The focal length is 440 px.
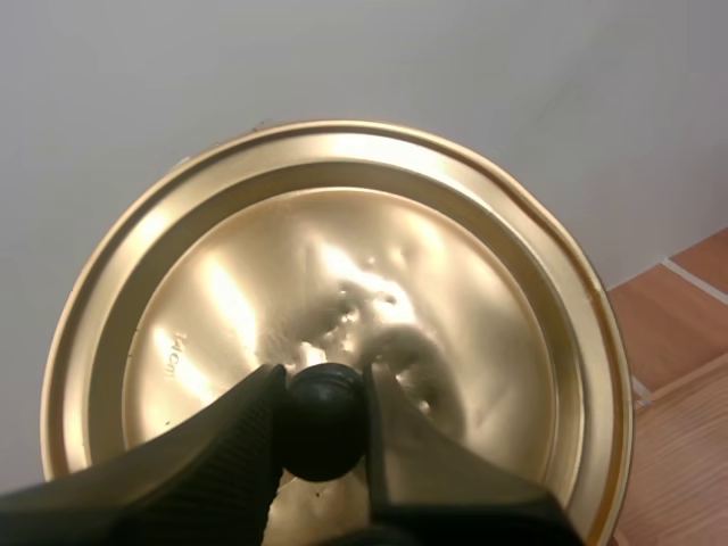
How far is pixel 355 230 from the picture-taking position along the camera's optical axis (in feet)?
0.474

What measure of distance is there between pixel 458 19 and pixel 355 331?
288 mm

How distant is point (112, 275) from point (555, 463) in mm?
148

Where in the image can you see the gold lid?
(342, 262)

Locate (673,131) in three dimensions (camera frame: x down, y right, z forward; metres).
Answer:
(-0.150, 0.323, 0.469)

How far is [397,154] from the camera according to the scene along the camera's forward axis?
0.136 metres

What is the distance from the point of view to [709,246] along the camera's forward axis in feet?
1.943

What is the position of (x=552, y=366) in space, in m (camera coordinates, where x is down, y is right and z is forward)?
(0.030, 0.056, 0.137)

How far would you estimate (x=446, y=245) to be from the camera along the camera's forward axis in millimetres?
142

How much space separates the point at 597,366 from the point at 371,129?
9.8 centimetres

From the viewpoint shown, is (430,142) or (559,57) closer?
(430,142)

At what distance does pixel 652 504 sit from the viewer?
1.314 ft

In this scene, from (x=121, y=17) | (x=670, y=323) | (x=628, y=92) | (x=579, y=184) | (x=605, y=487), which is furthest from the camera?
(x=670, y=323)

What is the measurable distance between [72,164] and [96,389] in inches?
9.01

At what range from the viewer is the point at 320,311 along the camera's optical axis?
0.143 meters

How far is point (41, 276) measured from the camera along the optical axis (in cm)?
32.8

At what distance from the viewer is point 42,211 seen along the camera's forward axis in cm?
30.7

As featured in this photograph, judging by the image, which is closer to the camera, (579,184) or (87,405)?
(87,405)
